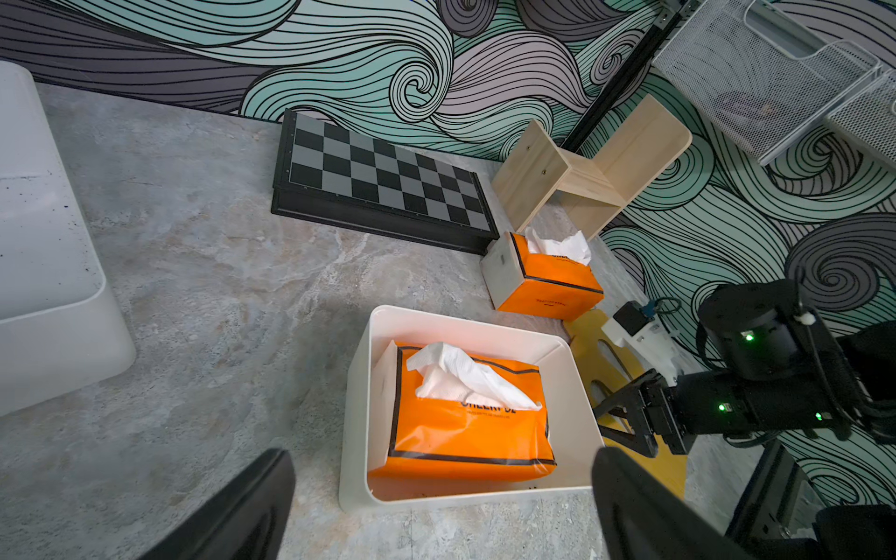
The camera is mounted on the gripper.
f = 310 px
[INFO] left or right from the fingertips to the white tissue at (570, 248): right
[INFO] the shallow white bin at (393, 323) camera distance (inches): 10.6
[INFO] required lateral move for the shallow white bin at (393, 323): left
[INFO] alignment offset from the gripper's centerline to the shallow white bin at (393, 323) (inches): 1.7 to the left; 2.4 down
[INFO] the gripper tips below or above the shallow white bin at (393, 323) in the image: below
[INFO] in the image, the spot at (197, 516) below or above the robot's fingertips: below
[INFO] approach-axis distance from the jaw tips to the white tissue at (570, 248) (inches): 14.2
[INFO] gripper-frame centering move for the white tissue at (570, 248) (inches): 7.2 to the right; 2.7 down
